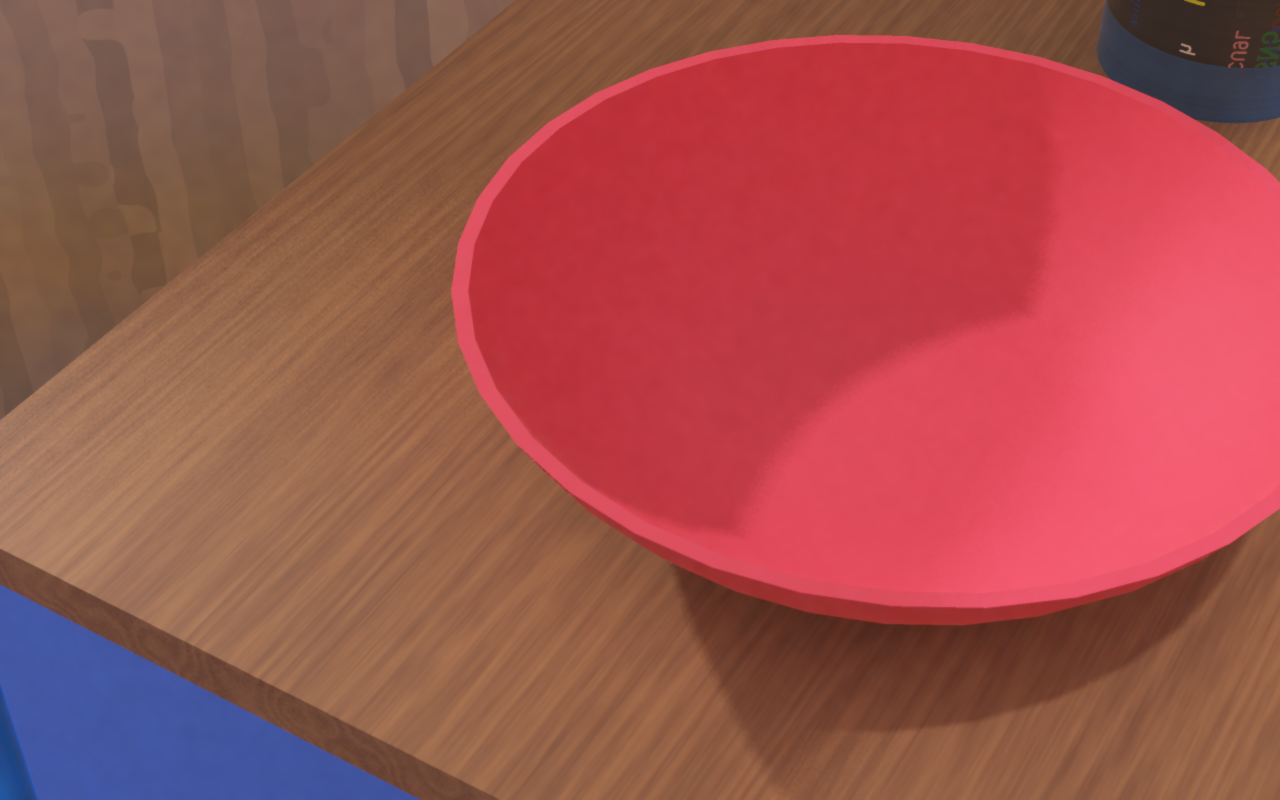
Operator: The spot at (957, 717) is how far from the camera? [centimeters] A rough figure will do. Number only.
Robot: 33
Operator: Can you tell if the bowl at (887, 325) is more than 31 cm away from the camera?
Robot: Yes.
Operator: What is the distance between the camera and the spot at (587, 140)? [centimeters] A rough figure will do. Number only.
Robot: 40
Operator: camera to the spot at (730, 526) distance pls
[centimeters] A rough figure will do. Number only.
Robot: 36
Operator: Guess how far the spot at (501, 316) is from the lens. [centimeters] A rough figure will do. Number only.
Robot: 36
